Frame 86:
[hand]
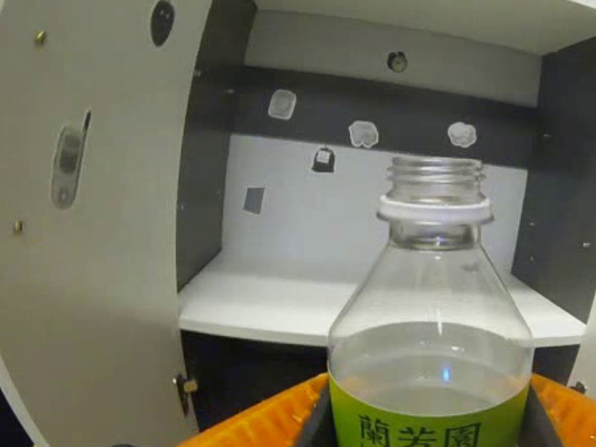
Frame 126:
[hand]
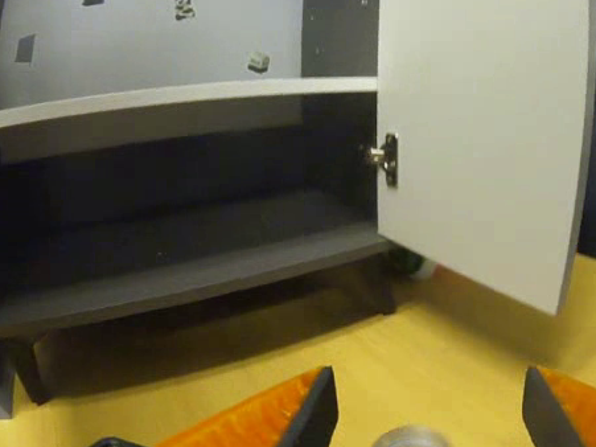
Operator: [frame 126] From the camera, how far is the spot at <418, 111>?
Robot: 376 mm
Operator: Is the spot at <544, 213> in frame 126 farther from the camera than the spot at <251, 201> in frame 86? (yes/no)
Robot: no
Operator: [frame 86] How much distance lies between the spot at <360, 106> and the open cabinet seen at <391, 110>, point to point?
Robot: 51 mm
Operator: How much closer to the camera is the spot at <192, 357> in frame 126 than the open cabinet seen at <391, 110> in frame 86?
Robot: 129 mm
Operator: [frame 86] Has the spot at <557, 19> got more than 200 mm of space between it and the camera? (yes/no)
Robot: yes
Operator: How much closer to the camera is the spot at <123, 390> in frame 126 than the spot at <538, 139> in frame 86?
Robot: 153 mm
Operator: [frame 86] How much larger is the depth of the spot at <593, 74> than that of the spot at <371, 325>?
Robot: 316 mm
